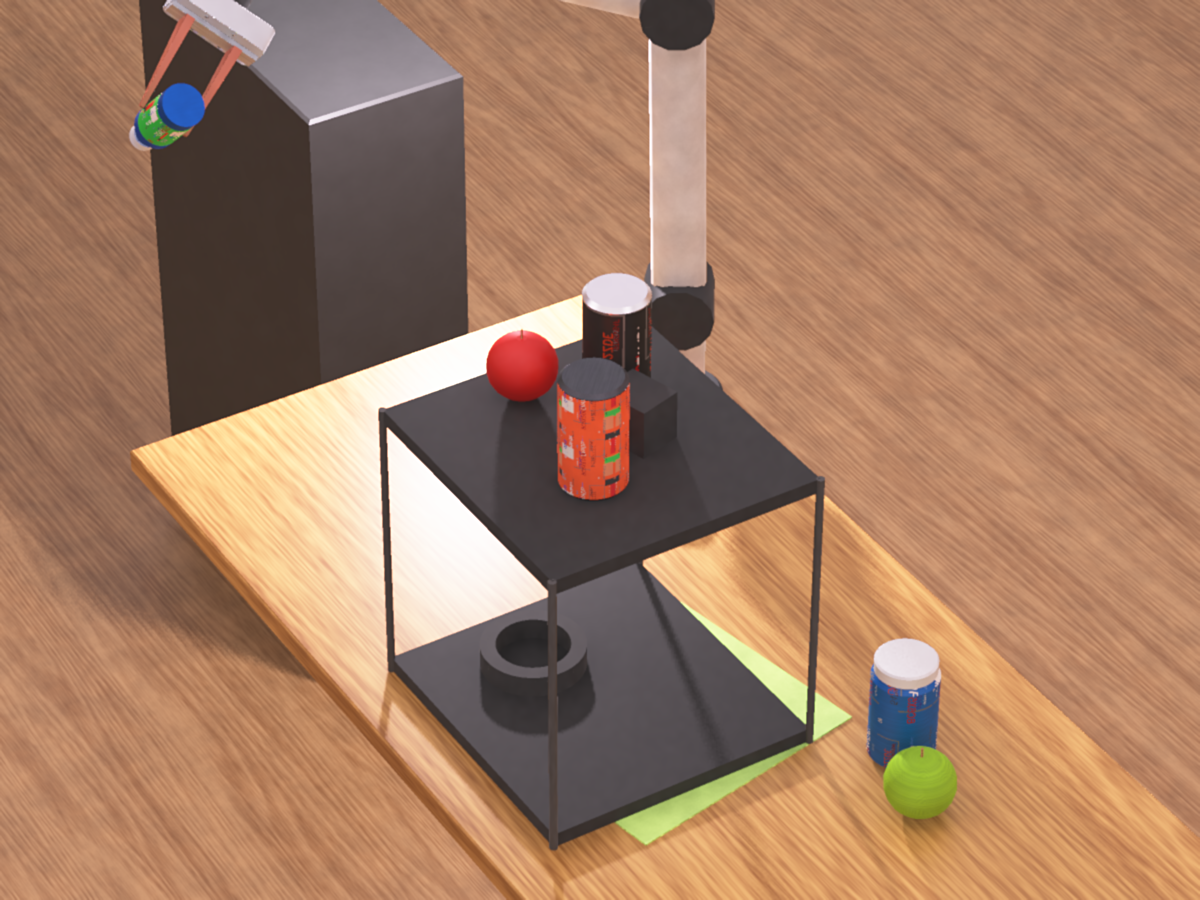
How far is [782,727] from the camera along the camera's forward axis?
3.972 metres

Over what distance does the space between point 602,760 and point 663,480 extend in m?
0.315

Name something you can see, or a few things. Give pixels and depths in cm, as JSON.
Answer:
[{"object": "jar", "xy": [903, 699], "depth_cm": 388.6}]

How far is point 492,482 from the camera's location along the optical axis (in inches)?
148.91

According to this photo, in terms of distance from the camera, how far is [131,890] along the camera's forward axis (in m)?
5.119

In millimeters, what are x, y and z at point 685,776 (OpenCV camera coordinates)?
(83, 315, 3913)

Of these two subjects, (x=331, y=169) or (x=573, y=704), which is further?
(x=331, y=169)

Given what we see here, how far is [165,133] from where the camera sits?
4187 millimetres

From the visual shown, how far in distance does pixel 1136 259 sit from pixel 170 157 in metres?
1.681

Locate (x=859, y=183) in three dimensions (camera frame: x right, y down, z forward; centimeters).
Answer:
(41.3, -42.4, 644.6)

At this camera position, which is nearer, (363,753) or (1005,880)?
(1005,880)

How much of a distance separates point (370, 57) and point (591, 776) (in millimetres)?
1401

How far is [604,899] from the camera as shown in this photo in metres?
3.800

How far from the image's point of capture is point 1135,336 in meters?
6.107

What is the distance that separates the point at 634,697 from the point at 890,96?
281.1 centimetres

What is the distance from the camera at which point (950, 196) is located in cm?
641.6

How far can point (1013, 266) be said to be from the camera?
625.7 cm

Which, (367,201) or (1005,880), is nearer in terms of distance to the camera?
(1005,880)
